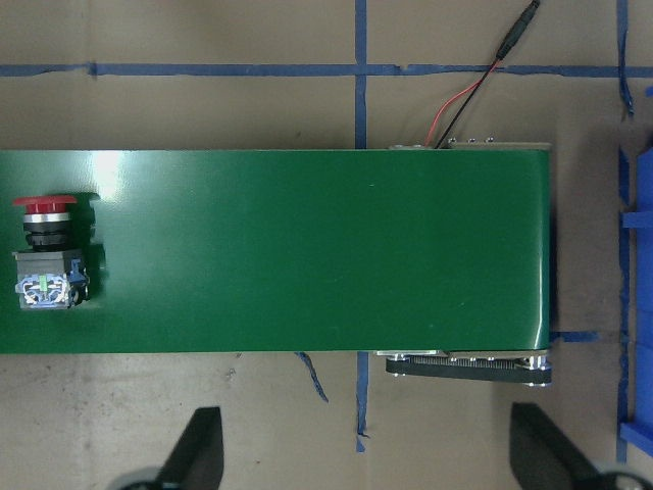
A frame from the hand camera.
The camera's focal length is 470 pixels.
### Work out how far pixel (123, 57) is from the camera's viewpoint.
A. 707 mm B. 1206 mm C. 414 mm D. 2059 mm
C. 414 mm

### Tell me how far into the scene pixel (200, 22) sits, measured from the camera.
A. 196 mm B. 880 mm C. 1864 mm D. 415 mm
D. 415 mm

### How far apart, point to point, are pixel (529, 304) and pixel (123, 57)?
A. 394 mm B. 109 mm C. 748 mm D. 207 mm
A. 394 mm

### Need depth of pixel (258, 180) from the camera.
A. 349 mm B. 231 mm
A. 349 mm

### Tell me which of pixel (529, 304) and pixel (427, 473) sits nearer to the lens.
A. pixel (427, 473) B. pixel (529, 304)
B. pixel (529, 304)

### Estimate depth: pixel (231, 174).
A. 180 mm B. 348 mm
B. 348 mm

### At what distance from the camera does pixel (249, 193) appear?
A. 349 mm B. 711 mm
A. 349 mm

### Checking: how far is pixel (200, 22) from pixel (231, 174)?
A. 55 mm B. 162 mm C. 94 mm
B. 162 mm

